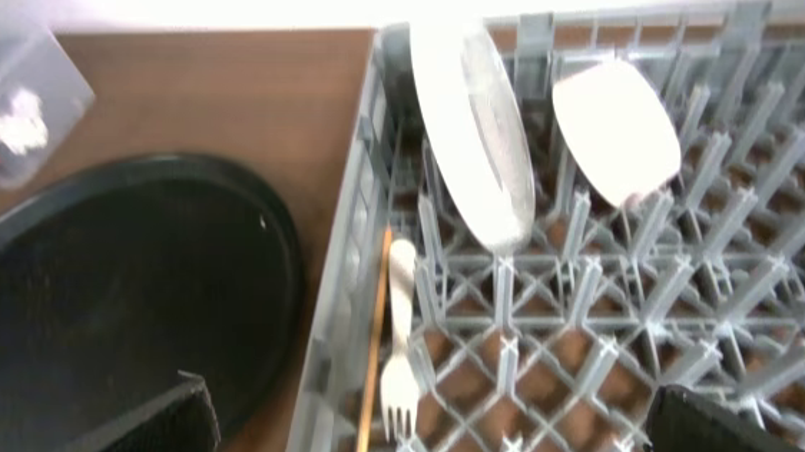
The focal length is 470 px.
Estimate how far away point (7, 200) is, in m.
0.502
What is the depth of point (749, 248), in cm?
36.6
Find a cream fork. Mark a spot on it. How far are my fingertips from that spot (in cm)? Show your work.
Where the fingertips would meet: pixel (431, 406), depth ≈ 9.5 cm
Cream fork: pixel (400, 392), depth ≈ 30.9 cm
Forward = object depth - fingertip depth = 30.9 - 9.5 = 21.4 cm
Right of the fingertips ≈ -2.1 cm
Down from the fingertips ≈ 6.9 cm
Distance = √(forward² + right² + down²) = √(21.4² + (-2.1)² + 6.9²) = 22.6 cm
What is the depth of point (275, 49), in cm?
62.4
